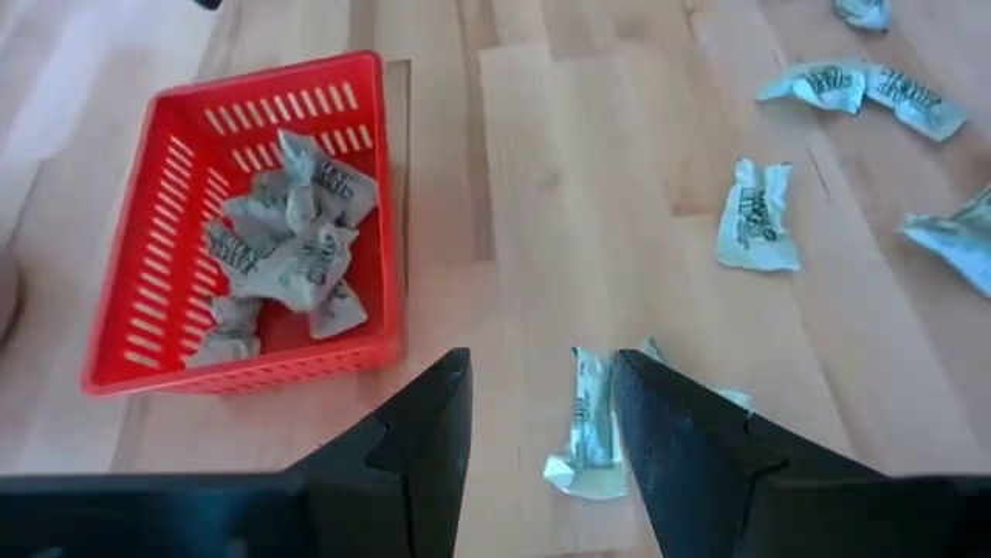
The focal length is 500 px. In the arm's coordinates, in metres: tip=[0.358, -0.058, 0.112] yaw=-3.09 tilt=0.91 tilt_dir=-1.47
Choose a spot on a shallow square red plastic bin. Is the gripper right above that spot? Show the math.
Shallow square red plastic bin: at (214, 121)
Going straight down, the gripper lands at: (544, 471)
Offset right in the picture ≈ -0.158 m
Offset up in the picture ≈ 0.159 m
Picture right, in the arm's axes = (cos(yaw), sin(yaw)) = (cos(-3.09), sin(-3.09)) = (-0.999, -0.052)
Picture up, in the arm's axes = (-sin(yaw), cos(yaw)) = (0.052, -0.999)
Move = offset right × picture right + offset up × picture up = -0.158 × (-0.999, -0.052) + 0.159 × (0.052, -0.999) = (0.166, -0.151) m
New position = tip + move = (0.358, -0.058) + (0.166, -0.151) = (0.524, -0.209) m
Distance to move = √(0.166² + (-0.151)²) = 0.224 m
Lined up (within 0.02 m)? 0.224 ≥ 0.02, so no
